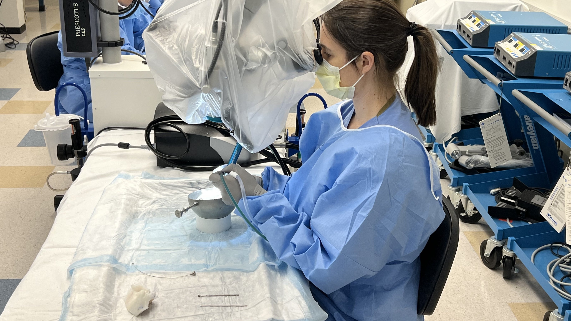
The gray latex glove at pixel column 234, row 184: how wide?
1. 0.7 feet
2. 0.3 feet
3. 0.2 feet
2
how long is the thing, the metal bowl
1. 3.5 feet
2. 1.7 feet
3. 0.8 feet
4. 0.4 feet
4
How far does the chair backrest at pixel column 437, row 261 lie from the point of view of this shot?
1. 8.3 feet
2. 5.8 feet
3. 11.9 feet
2
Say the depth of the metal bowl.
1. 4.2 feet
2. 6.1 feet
2
